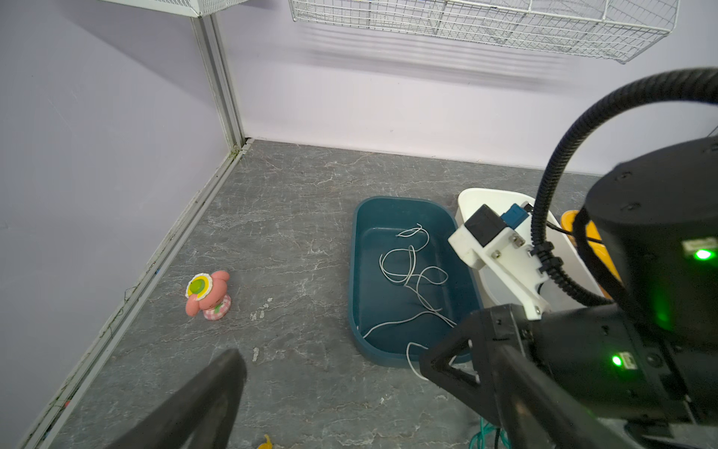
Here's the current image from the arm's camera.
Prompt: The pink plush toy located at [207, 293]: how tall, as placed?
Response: 0.058 meters.

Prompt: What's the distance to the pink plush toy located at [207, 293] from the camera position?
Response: 0.303 meters.

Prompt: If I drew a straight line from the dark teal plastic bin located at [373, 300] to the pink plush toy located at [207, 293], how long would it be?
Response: 0.214 meters.

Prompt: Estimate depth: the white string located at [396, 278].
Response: 0.396 meters.

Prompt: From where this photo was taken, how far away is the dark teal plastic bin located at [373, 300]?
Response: 0.369 meters.

